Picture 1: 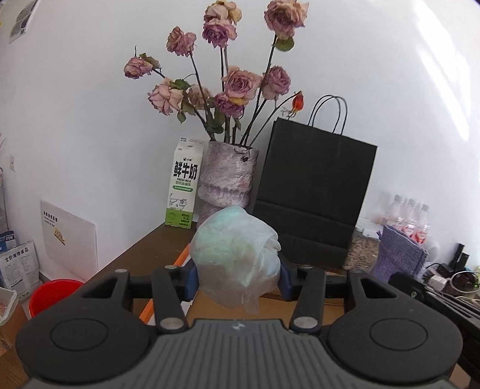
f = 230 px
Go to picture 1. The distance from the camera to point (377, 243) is 50.0 cm.
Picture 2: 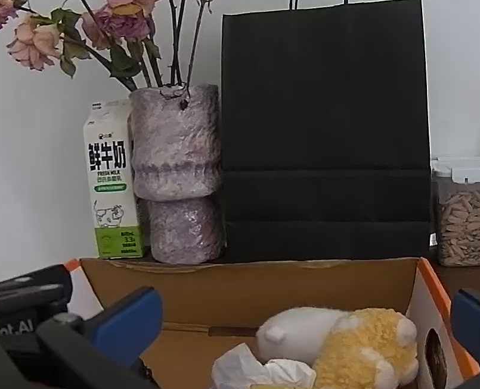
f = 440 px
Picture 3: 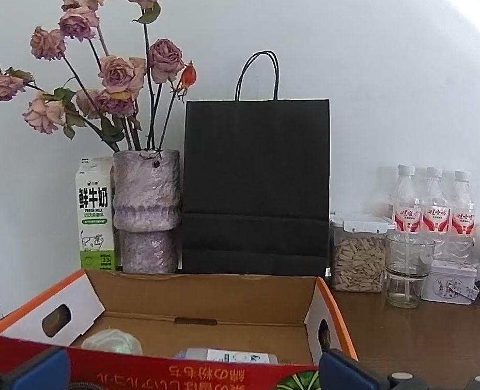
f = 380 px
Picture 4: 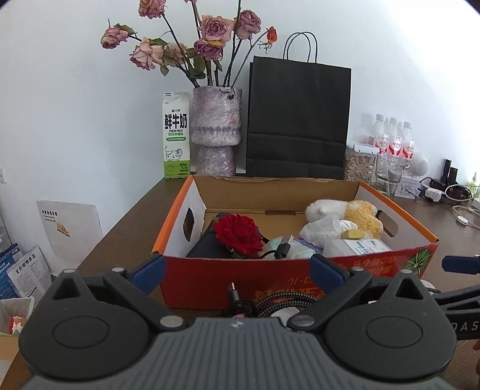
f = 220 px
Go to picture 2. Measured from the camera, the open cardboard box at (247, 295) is 38.4 cm away.
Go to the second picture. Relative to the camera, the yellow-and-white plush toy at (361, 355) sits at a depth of 23.9 cm.
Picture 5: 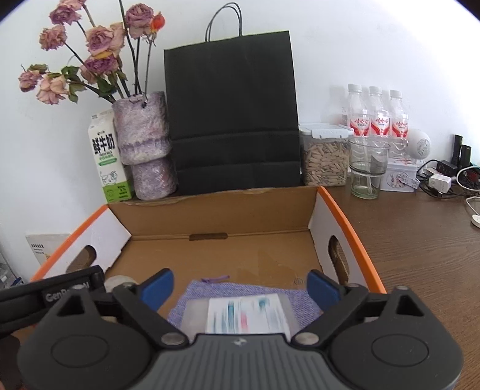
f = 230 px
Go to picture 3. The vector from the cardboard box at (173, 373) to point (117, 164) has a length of 48.4 cm.
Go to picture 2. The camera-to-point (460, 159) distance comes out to 51.9 cm.
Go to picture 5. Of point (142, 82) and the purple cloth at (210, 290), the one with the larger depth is point (142, 82).
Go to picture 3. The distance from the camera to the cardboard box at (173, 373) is 26.6 cm.
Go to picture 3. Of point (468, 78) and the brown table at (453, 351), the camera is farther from point (468, 78).
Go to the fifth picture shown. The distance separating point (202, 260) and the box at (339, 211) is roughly 17.7 cm.
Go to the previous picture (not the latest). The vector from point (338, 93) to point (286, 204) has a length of 31.8 cm.
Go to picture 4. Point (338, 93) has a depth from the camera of 46.2 cm.
